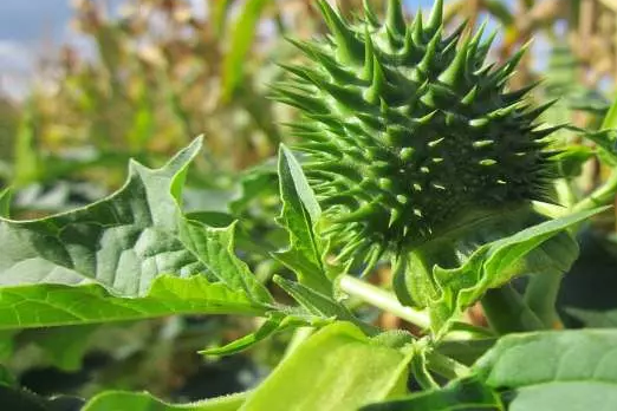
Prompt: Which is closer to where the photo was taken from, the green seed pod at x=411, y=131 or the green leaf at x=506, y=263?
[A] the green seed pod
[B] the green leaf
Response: [B] the green leaf

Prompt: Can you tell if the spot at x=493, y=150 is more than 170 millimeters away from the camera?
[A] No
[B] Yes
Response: [B] Yes

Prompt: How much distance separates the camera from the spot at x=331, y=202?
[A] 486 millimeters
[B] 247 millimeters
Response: [B] 247 millimeters

